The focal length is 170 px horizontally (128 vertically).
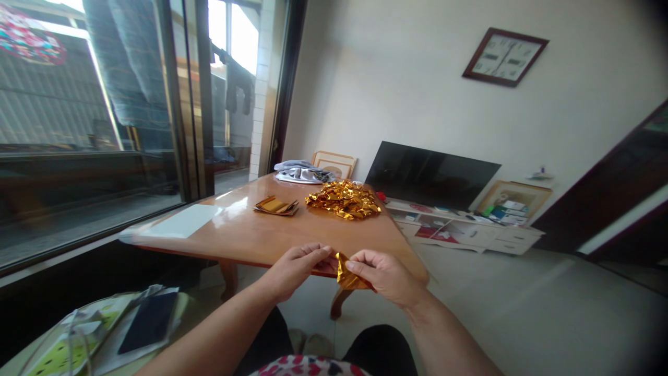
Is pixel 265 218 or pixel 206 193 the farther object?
pixel 206 193

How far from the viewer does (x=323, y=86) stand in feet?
5.252

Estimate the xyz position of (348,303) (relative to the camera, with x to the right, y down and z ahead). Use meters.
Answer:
(0.112, 1.265, 1.442)

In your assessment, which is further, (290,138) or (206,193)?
(290,138)

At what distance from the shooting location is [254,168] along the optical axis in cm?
175.5

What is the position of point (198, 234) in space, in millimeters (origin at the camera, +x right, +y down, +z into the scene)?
(-380, 153, 464)

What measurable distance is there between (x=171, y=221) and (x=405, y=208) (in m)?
1.804

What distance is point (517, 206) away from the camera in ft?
6.596

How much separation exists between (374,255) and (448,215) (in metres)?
1.947

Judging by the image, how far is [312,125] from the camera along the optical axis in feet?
5.980

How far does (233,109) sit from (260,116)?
45.43 inches

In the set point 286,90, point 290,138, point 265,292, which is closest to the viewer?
point 265,292

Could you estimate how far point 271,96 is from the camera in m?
1.377

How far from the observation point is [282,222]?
23.43 inches

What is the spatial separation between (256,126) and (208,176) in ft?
3.192

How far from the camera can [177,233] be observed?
17.45 inches

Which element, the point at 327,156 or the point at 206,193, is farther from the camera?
the point at 327,156

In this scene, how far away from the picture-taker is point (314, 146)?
1.928 metres

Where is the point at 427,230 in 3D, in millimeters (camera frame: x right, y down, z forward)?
(1061, 579, 1926)

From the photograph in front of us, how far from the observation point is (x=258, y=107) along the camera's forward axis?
1.444 metres

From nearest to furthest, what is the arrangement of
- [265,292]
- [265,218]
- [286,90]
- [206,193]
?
[265,292], [265,218], [206,193], [286,90]

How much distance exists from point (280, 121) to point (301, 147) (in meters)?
0.446

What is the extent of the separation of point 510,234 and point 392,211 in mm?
1550
